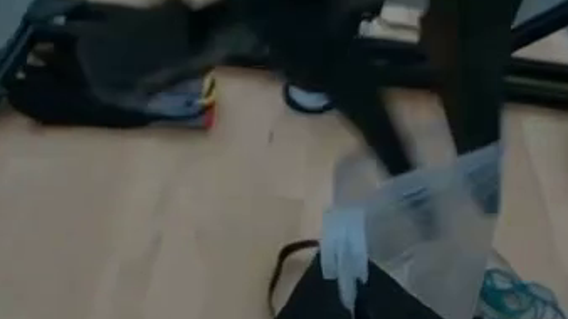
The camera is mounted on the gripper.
* **camera depth of the spot at pixel (x=298, y=200) (millimeters):** 547
* **the spot at pixel (x=496, y=84) distance from viewpoint (millimeters):** 163
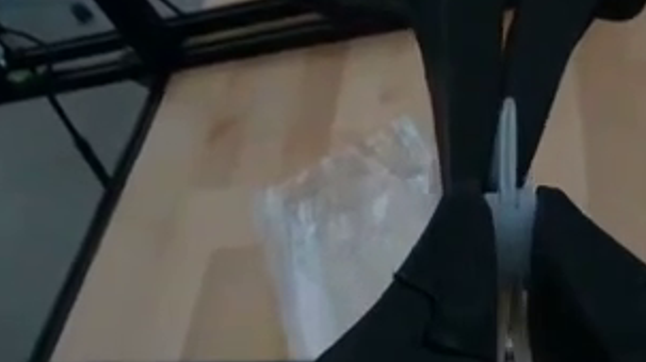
* **camera depth of the spot at pixel (x=367, y=64) (millimeters):** 646
* **the spot at pixel (x=359, y=96) distance from viewpoint (millimeters):** 625
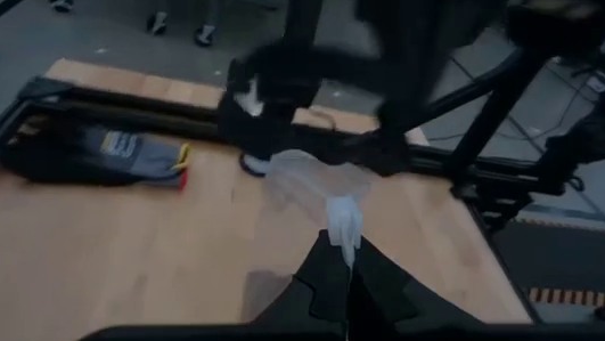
* **camera depth of the spot at pixel (x=111, y=216) (millimeters):** 452
* **the spot at pixel (x=62, y=228) distance from viewpoint (millimeters):** 421
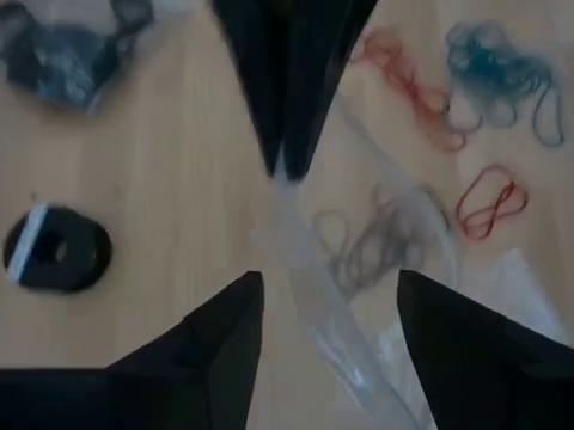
* **camera depth of the small black disc seen at (x=56, y=249) (millimeters):** 306
* **the spot at pixel (x=164, y=222) distance from viewpoint (millimeters):** 338
